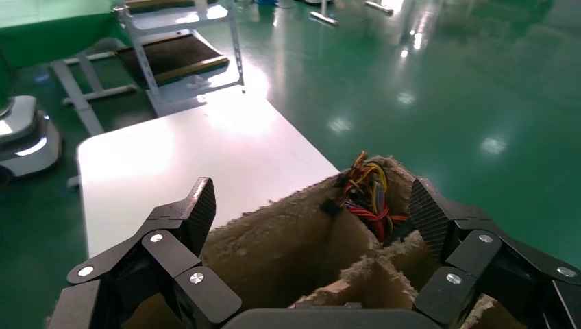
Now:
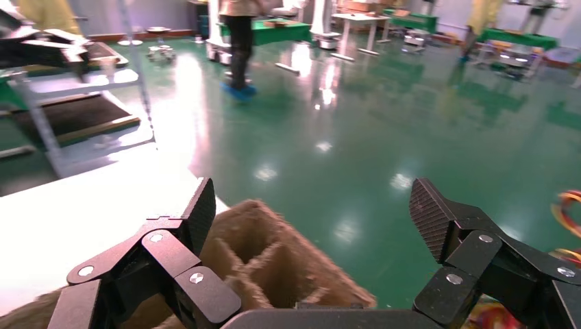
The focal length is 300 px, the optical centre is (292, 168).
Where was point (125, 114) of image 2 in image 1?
[214, 55]
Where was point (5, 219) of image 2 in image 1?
[120, 152]
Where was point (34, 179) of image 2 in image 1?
[137, 116]
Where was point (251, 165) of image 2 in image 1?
[328, 115]
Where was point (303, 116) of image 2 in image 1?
[389, 63]
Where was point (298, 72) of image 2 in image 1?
[390, 12]
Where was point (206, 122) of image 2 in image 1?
[287, 66]
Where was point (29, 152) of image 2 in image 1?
[133, 90]
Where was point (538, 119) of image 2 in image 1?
out of view
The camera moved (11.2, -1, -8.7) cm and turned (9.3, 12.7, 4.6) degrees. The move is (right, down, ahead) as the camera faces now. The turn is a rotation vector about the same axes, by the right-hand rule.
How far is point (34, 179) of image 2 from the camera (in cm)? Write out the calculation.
Same point in image 1: (137, 116)
Lens distortion: small
With the camera's turn undone = (137, 116) rotated by (-9.3, -12.7, -4.6) degrees = (40, 178)
Disparity in x = 40 - 34 = 6 px, too small to triangulate
Depth by eye ≈ 188.8 cm
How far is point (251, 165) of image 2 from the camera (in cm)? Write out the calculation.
Same point in image 1: (328, 115)
Lens distortion: small
With the camera's turn undone = (328, 115) rotated by (-9.3, -12.7, -4.6) degrees = (259, 164)
Disparity in x = 259 - 251 = 8 px, too small to triangulate
Depth by eye ≈ 237.2 cm
